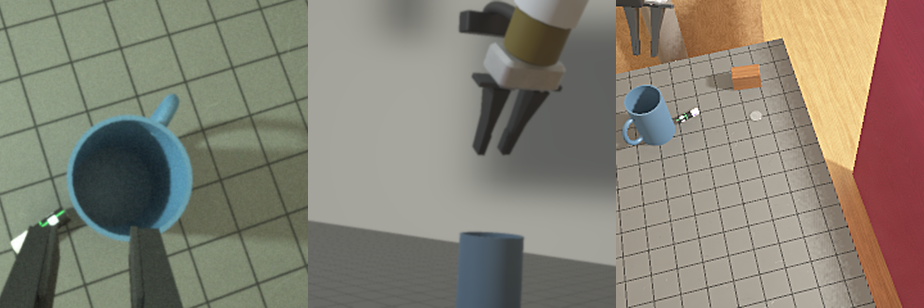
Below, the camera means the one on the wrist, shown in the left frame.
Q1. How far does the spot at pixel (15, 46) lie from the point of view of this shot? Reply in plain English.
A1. I'd estimate 12.9 in.

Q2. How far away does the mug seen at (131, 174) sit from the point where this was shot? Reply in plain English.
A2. About 13.0 in from the camera.

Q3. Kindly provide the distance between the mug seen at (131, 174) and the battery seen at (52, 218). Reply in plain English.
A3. Roughly 3.0 in in a straight line.

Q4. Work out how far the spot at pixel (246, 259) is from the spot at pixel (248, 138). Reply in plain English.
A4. Roughly 4.2 in in a straight line.

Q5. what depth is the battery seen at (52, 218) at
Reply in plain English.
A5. It's roughly 11.9 in from the lens.

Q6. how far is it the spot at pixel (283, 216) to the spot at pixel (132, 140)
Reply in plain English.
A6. It's about 6.4 in.

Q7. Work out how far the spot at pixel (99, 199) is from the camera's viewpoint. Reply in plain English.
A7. Depth: 12.7 in.

